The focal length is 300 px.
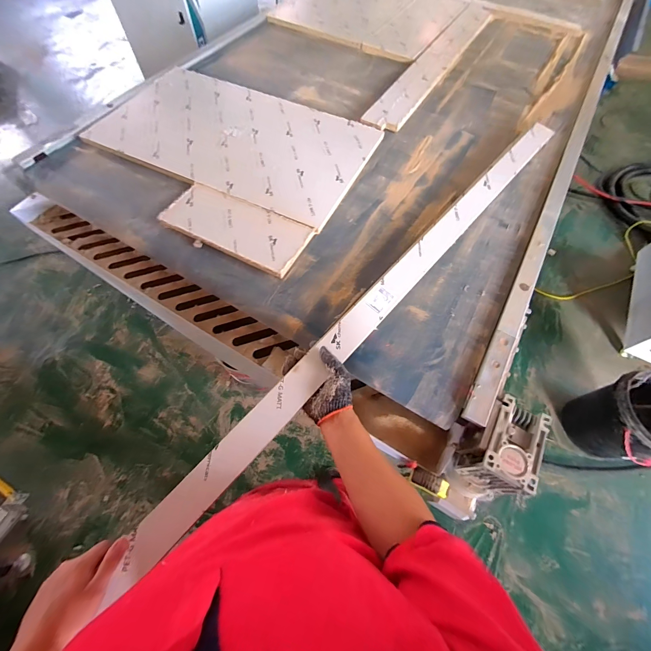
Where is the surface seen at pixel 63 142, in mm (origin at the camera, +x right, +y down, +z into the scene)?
(-814, -568, 929)

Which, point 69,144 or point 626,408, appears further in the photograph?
point 626,408

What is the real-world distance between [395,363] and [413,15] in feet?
6.404

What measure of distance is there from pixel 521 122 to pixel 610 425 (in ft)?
4.391

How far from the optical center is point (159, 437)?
1.561 m

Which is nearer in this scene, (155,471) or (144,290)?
(144,290)

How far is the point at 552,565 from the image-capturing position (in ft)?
4.186

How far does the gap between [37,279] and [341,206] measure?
7.388 feet

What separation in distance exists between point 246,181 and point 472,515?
995 mm

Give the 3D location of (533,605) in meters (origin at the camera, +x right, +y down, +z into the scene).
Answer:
(0.853, 1.149, 1.226)

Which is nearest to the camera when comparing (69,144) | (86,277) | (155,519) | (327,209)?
(155,519)

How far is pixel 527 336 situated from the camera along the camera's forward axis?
187.0 cm

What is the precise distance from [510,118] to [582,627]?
2006 millimetres

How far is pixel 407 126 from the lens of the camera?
1.018 metres

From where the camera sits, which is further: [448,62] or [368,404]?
[448,62]

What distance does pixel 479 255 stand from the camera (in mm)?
761

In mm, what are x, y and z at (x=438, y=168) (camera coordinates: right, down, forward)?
(347, -485, 919)

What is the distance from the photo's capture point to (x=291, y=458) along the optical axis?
1.486m

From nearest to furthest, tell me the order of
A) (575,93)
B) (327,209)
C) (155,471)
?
1. (327,209)
2. (575,93)
3. (155,471)

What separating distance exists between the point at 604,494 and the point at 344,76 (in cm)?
227.6

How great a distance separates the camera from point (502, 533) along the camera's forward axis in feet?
4.428

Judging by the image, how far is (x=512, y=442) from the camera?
1.762ft

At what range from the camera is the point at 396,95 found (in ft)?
3.527
